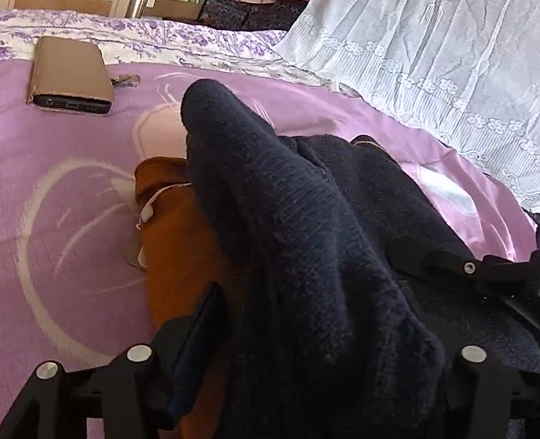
(1) Depth estimate for the spot at pixel <133, 366>, please.
1. 1.6 centimeters 2. 7.3 centimeters 3. 3.4 centimeters 4. 0.7 centimeters
Solution: 2
(2) Could you estimate how far the spot at pixel <299, 195> is from the camera?
1. 15.4 centimeters 2. 9.5 centimeters
Solution: 2
(3) How long would a straight line from the orange garment @ <178, 243> to the navy knit garment @ <306, 285> be?
1. 4.6 centimeters 2. 8.3 centimeters
Solution: 2
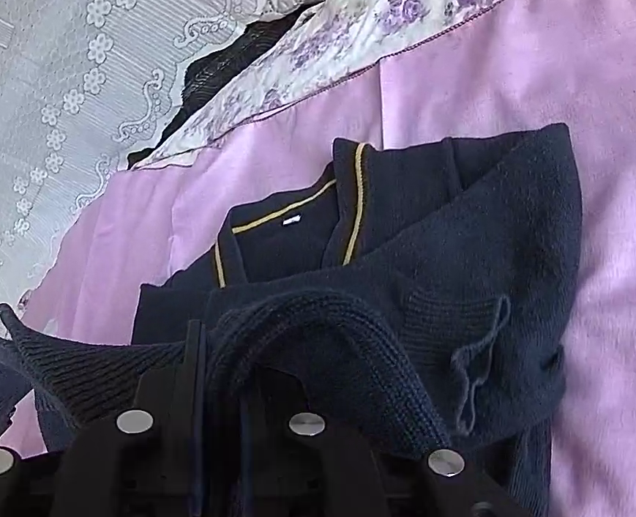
(4) Depth estimate for the spot at pixel <219, 235>, please.
1. 37.0 centimeters 2. 25.0 centimeters
Solution: 1
(5) Could you estimate how far the hem @ <86, 375> is from the camera?
1. 59.4 centimeters 2. 10.9 centimeters 3. 19.2 centimeters 4. 33.7 centimeters
Solution: 2
(6) How long would a straight line from the spot at pixel <587, 174> to the hem @ <86, 375> be?
1. 21.4 centimeters 2. 38.2 centimeters
Solution: 1
